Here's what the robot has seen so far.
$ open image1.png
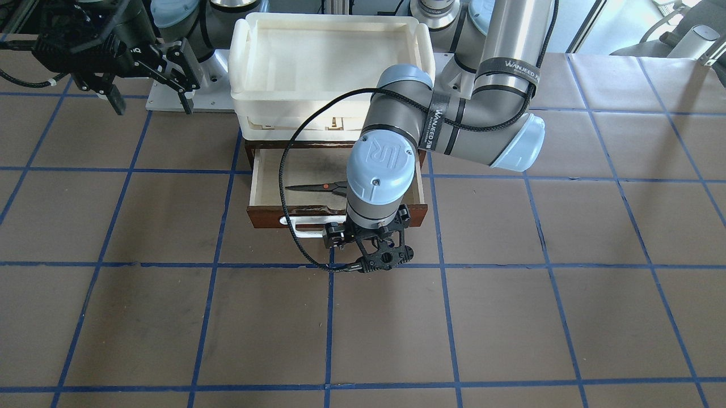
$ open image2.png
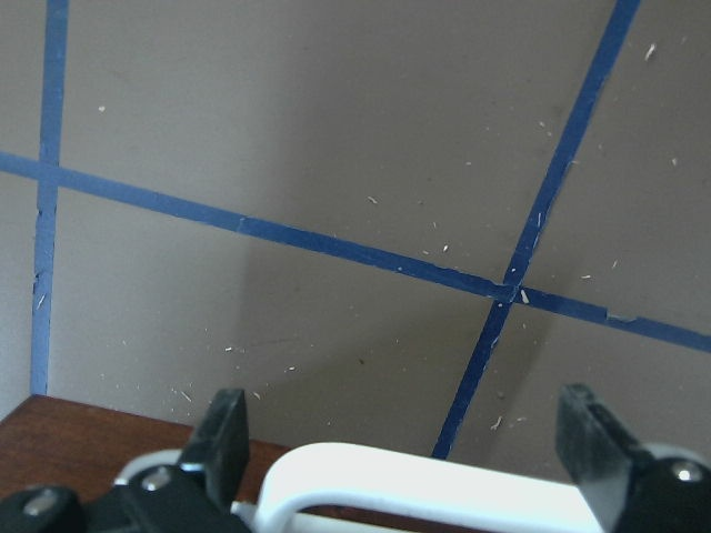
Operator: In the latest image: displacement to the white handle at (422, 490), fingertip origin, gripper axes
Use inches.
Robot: That's 0.3 in right, 1.2 in down and 0.2 in back.
